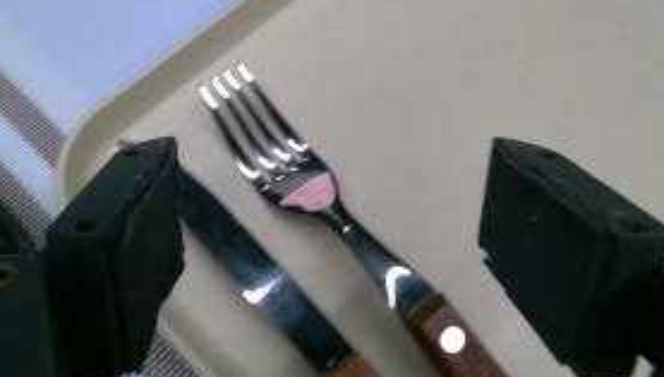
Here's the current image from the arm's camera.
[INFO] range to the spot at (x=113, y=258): 71 mm
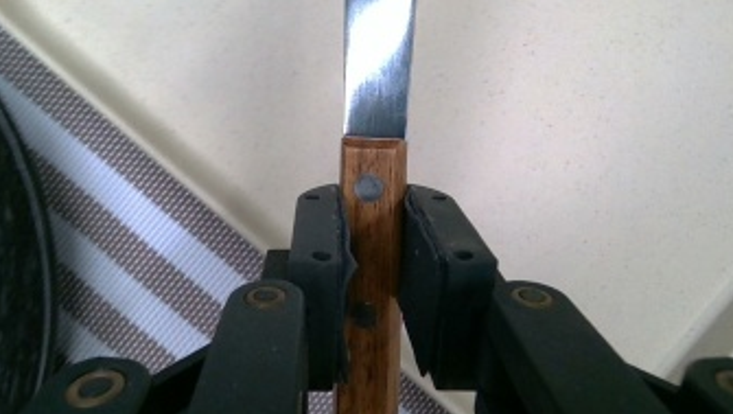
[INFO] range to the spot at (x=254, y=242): 138 mm
